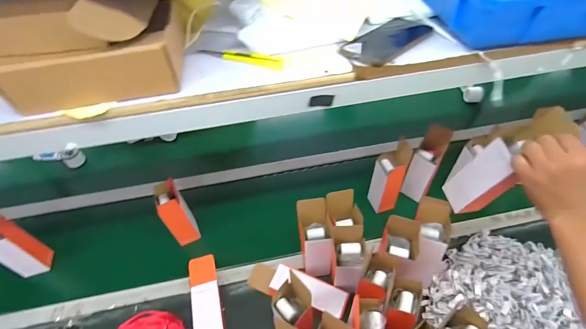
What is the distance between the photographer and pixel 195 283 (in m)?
0.75

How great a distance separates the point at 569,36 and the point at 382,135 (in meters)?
1.01

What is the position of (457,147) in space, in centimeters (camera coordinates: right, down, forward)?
(46.7, -5.0, 88.2)

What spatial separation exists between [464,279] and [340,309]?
30.8 cm

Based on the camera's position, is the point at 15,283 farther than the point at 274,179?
Yes

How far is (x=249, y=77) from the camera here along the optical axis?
50.6cm

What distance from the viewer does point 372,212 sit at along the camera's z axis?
96.7 cm

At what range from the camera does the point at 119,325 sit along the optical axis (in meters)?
0.76

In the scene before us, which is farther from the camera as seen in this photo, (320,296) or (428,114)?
(428,114)

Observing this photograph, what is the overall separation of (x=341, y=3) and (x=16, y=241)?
0.94 m

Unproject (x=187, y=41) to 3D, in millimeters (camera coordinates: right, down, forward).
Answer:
(-175, -206, 516)

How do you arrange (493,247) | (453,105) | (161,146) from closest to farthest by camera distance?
1. (493,247)
2. (161,146)
3. (453,105)

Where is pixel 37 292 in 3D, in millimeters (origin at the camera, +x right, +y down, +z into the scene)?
(-1087, 547, 1319)

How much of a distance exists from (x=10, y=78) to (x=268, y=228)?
2.618 ft

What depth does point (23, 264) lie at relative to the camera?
0.81 metres

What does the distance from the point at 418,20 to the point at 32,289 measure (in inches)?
67.27

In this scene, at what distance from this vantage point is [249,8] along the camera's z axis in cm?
49.9

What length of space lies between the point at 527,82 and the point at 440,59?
6.752 ft

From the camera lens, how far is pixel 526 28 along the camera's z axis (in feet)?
1.40

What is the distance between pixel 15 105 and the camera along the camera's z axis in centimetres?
41.1

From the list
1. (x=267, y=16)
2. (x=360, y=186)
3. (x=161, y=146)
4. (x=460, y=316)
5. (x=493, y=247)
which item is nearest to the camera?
(x=267, y=16)

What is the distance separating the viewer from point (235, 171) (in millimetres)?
1039

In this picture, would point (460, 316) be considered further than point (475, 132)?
No
